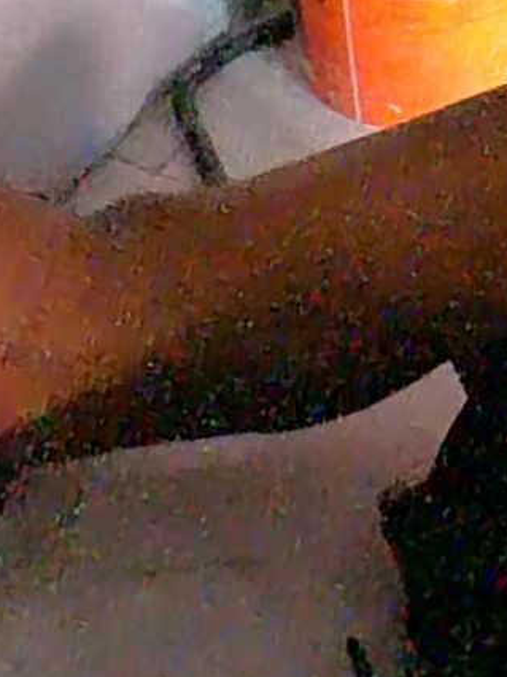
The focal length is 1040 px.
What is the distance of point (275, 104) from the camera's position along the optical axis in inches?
43.81

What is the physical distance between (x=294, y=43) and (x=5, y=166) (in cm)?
36.3

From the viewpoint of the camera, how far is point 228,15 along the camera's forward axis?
1043 mm

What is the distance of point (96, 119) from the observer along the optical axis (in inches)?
45.39

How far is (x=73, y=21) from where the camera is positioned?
41.57 inches

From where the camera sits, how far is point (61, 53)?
42.76 inches

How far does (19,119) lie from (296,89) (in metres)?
0.308

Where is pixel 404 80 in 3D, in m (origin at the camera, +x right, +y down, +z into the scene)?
(0.140, -0.239, 0.944)

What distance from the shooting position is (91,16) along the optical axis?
1051mm

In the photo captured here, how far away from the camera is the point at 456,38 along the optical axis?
919 millimetres

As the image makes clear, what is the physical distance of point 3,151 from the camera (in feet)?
3.840

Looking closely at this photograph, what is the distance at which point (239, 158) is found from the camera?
113.6cm

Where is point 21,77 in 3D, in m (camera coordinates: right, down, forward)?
(-0.249, -0.277, 1.099)

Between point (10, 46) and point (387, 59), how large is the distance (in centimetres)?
40.4

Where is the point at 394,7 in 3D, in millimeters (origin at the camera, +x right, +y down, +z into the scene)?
(125, -293, 891)

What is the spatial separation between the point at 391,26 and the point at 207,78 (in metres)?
0.260

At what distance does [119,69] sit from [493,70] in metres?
0.407
